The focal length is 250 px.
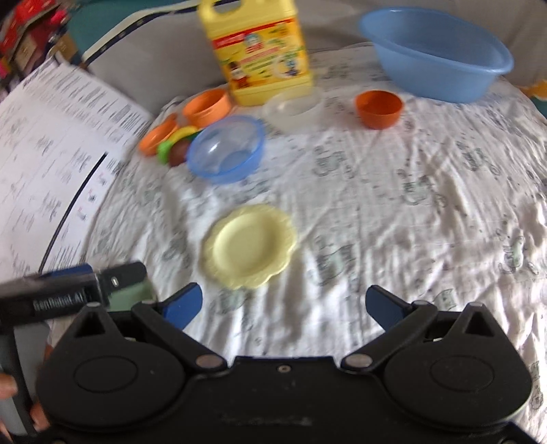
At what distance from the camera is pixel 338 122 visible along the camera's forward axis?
335mm

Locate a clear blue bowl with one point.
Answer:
(226, 148)

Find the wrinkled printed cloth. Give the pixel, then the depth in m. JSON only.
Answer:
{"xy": [410, 212], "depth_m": 0.234}

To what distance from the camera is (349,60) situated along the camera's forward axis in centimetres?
40.5

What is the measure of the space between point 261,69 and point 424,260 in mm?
369

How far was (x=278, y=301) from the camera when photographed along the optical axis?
221 millimetres

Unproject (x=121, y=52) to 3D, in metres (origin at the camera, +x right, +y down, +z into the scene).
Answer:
(-0.442, -0.473, 0.466)

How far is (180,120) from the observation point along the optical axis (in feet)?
1.569

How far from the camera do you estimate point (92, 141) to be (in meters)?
0.467

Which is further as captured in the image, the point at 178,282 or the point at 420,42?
the point at 420,42

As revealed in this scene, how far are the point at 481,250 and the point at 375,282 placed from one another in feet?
0.365

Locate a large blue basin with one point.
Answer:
(434, 55)

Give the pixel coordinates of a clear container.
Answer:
(294,106)

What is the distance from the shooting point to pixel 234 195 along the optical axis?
30.8 centimetres

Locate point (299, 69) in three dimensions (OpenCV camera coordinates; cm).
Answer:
(2.8, -25.7, 36.1)

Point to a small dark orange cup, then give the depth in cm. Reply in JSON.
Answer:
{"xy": [378, 108], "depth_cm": 31.5}

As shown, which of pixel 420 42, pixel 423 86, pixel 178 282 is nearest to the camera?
pixel 178 282

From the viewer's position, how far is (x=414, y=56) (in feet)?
0.800

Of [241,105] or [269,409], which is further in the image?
[241,105]

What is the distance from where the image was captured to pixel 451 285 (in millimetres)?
182

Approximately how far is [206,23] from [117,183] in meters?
0.357

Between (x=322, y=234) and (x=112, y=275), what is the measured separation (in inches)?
7.57
